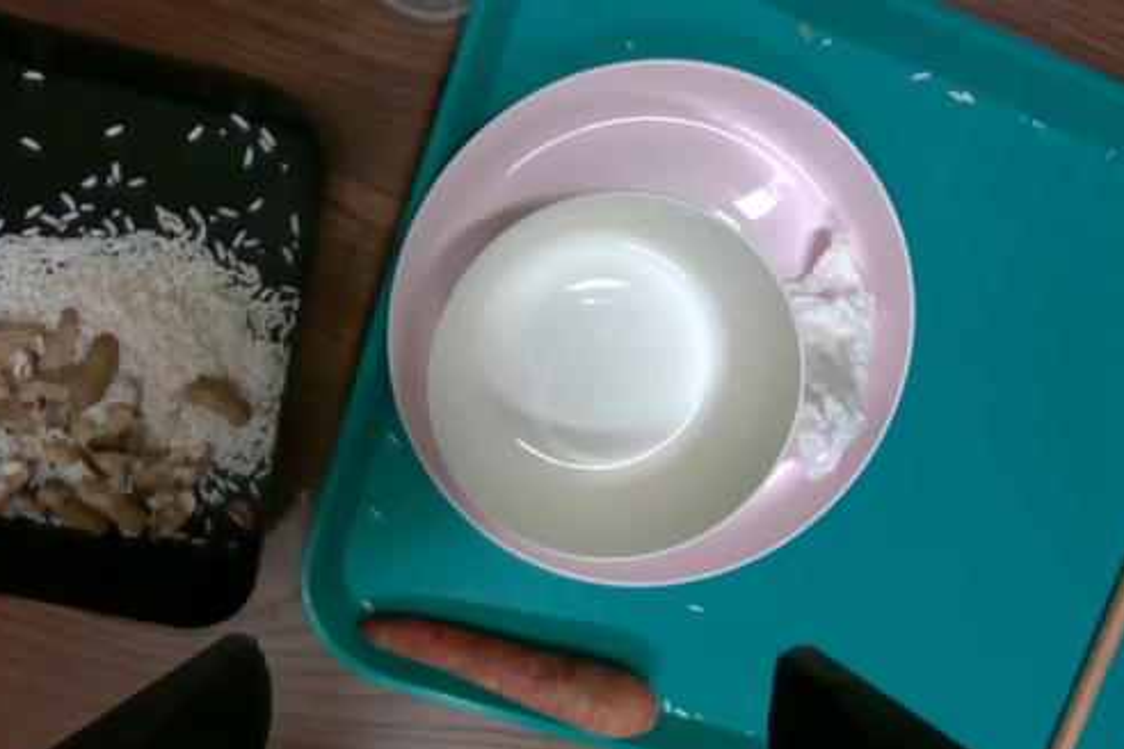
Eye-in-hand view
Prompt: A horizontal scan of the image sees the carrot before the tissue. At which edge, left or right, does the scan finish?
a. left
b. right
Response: b

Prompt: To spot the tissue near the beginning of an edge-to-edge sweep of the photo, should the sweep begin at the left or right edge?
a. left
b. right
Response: b

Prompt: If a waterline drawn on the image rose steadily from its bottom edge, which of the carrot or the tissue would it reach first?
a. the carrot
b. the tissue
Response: a

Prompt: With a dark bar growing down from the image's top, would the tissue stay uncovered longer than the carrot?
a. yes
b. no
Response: b

